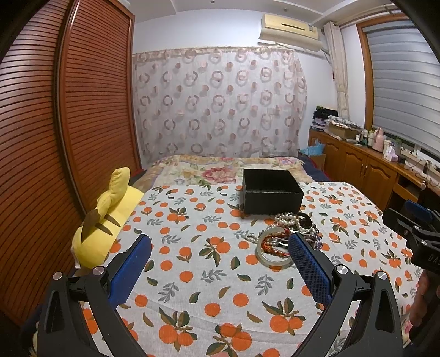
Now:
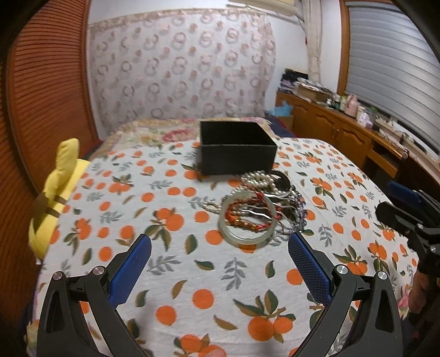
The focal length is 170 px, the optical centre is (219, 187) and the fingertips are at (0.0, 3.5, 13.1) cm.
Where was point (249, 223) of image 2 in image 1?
[278, 251]
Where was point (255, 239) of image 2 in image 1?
[281, 262]
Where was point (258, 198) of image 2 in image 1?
[286, 233]
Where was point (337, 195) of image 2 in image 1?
[351, 231]
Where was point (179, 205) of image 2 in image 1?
[227, 235]
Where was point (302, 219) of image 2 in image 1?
[318, 249]
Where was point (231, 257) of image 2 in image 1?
[263, 274]
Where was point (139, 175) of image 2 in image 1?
[192, 209]
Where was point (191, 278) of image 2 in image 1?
[233, 285]
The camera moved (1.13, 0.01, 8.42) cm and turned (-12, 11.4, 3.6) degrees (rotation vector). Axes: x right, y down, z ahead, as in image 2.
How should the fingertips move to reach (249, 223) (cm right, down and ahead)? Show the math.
Same point in image 1: (278, 251)
Lens distortion: too large to triangulate
Estimated depth ~ 20.8 cm
Right of the camera ~ 3.7 cm
Down from the camera ~ 4.6 cm
From the fingertips = (right, down, depth) - fingertips = (3.7, 4.6, 20.8) - (0.0, 3.5, 13.1) = (3.7, 1.1, 7.7) cm
Would the fingertips close on that exact spot? no
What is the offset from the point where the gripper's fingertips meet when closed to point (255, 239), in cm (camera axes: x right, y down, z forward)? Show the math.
Same point in image 1: (281, 262)
Lens distortion: too large to triangulate
Estimated depth ~ 18.3 cm
Right of the camera ~ 4.0 cm
Down from the camera ~ 6.0 cm
From the fingertips = (right, down, depth) - fingertips = (4.0, 6.0, 18.3) - (0.0, 3.5, 13.1) = (4.0, 2.5, 5.2) cm
Would the fingertips close on that exact spot? no
